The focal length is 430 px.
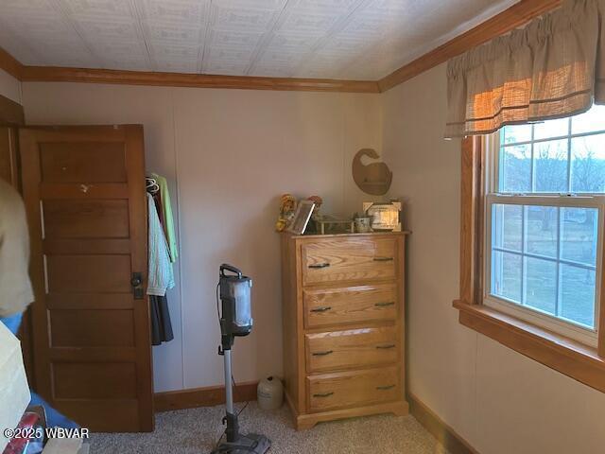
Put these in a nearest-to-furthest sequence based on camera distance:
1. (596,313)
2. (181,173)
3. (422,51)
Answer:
(596,313)
(422,51)
(181,173)

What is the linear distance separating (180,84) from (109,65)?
44cm

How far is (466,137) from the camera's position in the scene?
2.21 m

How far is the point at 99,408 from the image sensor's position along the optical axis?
2.76m

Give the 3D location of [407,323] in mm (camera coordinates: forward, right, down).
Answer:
(2979, 726, 667)

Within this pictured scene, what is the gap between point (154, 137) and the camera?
9.59 feet

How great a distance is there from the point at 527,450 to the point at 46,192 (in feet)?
9.59

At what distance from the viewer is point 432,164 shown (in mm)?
2596

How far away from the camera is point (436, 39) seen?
2.30 metres

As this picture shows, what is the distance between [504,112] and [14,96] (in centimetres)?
278

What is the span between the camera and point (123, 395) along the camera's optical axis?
2.76 meters

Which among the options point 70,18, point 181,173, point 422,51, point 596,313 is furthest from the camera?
point 181,173

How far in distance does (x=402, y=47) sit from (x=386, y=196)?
3.61ft

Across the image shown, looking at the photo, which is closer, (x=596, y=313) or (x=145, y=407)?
(x=596, y=313)

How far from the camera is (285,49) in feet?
7.98

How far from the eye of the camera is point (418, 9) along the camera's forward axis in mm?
1906

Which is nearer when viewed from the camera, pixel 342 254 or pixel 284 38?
pixel 284 38

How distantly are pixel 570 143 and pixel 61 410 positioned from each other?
3.15 m

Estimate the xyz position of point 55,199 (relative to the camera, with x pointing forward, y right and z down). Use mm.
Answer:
(2646, -1512, -171)

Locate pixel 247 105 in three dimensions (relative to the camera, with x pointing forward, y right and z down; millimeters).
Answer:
(3051, -390, -857)

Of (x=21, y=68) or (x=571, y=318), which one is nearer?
(x=571, y=318)

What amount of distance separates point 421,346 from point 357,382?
0.48 m

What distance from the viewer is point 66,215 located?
2.66 metres
